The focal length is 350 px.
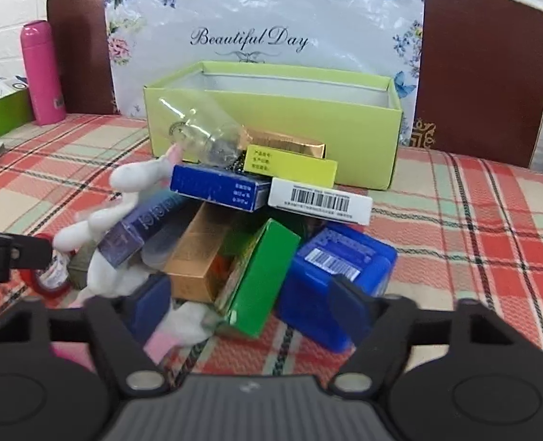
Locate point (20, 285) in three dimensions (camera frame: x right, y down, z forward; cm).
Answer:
(-19.8, 5.6, 23.0)

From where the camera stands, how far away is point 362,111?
0.310 metres

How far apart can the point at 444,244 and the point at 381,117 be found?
0.129 meters

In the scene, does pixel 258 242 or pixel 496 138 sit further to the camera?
pixel 496 138

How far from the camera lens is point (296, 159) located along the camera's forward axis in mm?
247

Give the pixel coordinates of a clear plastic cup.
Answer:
[199, 135]

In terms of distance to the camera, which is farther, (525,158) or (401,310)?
(525,158)

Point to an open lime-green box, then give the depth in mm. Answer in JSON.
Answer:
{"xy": [275, 122], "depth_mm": 336}

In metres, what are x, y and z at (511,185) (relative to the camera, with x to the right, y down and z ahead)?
(0.300, -0.037, 0.368)

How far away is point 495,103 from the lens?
0.401 metres

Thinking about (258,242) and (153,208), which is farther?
(153,208)

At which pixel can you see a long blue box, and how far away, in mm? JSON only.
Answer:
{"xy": [219, 186], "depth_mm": 211}

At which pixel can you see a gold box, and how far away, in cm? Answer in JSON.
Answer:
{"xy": [199, 260], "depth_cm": 21.2}

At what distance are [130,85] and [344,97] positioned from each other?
343 millimetres

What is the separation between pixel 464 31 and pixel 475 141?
0.155 metres

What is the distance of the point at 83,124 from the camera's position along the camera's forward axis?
0.511 metres

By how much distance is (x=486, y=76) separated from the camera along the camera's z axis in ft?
1.267

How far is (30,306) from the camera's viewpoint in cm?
7.5

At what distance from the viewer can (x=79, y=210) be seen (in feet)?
1.037

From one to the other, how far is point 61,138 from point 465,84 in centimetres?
58.5

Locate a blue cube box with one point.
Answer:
[337,270]

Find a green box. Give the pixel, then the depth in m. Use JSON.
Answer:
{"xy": [257, 279], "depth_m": 0.172}

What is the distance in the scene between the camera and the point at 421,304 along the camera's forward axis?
9.38 inches
